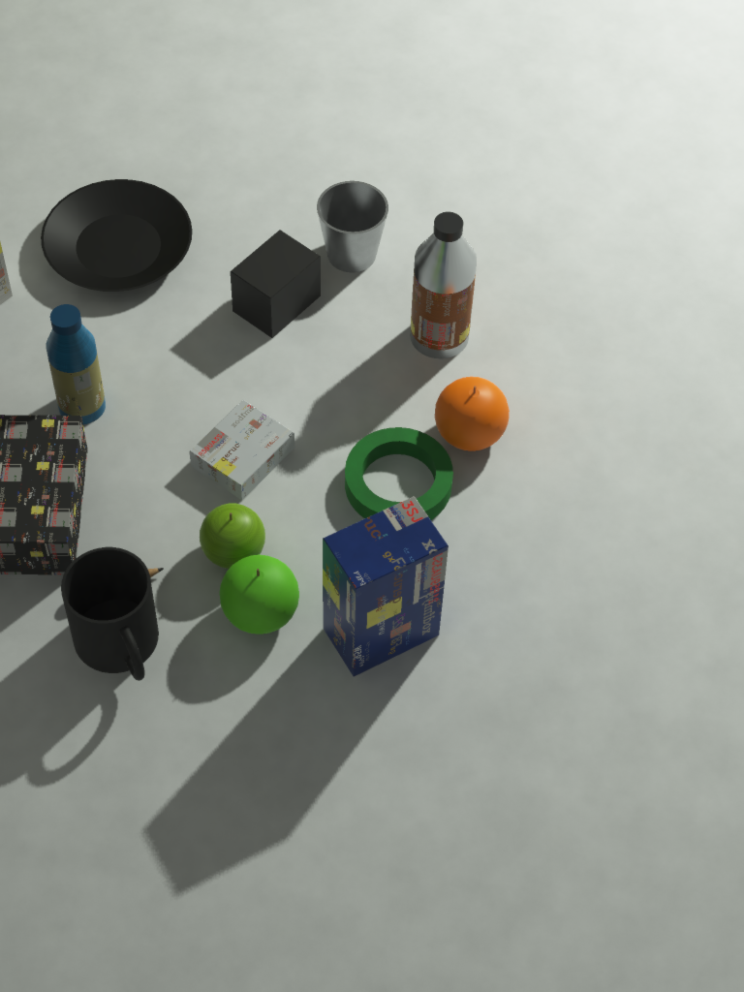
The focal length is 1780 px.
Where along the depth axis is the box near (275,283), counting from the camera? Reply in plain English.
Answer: It's 1.91m away.
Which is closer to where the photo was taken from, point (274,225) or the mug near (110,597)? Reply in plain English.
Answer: The mug near (110,597), it seems.
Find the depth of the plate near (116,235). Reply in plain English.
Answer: It's about 2.03m away.
